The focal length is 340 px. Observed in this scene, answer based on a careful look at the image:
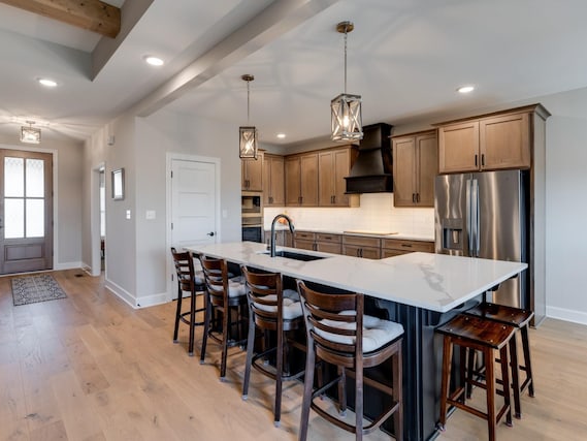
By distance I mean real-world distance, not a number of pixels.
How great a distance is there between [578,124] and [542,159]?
0.49 m

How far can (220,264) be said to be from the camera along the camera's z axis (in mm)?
2562

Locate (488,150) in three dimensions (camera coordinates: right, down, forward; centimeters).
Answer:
(222, -80, 393)

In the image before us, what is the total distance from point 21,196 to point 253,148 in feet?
18.0

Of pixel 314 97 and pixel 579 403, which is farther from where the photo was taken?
pixel 314 97

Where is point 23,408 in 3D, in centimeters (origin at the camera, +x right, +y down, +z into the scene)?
(-177, 123, 212)

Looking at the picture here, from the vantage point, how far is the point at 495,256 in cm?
378

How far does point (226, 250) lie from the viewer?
123 inches

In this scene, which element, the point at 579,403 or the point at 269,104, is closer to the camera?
the point at 579,403

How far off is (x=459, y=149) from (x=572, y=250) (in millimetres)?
1653

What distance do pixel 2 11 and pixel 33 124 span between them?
299 cm

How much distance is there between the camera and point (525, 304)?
375cm

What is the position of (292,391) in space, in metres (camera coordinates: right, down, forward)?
(-0.01, 1.21, 2.38)

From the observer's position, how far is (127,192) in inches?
174

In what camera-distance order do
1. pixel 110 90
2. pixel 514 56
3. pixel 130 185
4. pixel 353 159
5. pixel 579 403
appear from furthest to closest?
pixel 353 159
pixel 130 185
pixel 110 90
pixel 514 56
pixel 579 403

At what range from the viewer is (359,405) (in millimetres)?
1631

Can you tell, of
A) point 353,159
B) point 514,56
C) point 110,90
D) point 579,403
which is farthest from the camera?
point 353,159

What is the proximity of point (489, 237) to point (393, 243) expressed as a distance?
49.5 inches

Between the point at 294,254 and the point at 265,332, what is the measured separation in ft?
2.38

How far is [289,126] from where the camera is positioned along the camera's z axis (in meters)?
5.38

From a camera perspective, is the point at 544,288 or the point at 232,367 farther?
the point at 544,288

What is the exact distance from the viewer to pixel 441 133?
4.29 m

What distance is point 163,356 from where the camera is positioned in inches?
114
